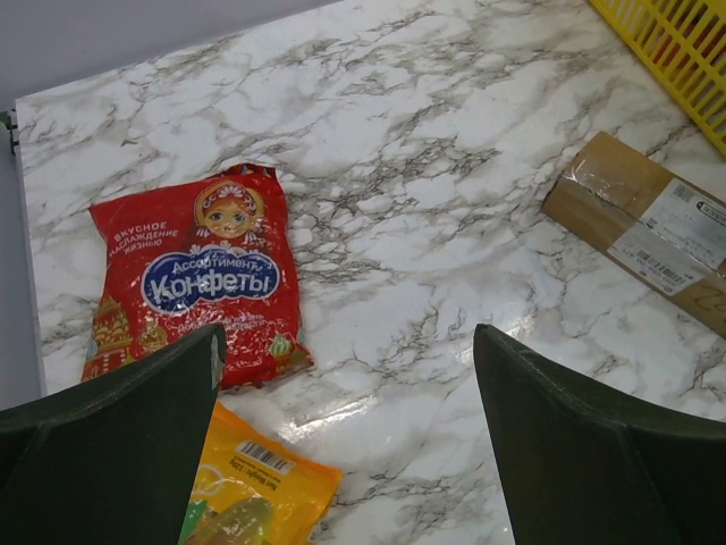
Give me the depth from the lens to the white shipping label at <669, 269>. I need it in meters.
0.419 metres

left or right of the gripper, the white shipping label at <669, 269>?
right

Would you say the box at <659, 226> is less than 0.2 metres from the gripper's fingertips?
no

